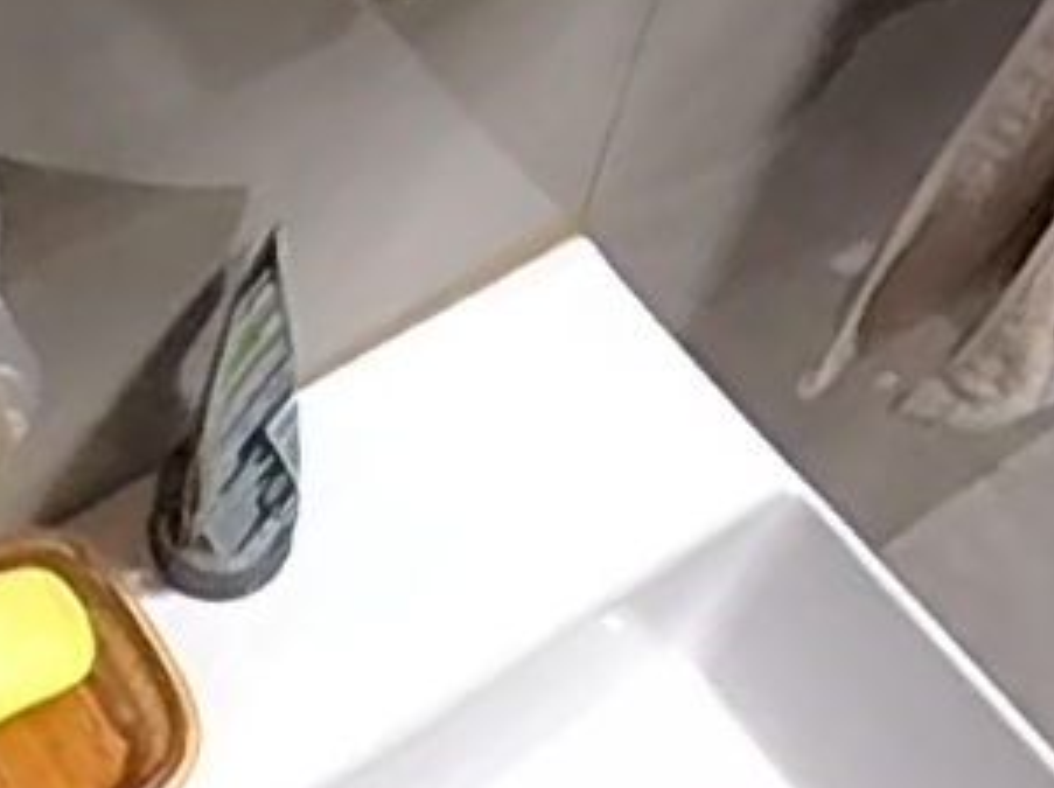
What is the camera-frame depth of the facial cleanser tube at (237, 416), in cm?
63.9
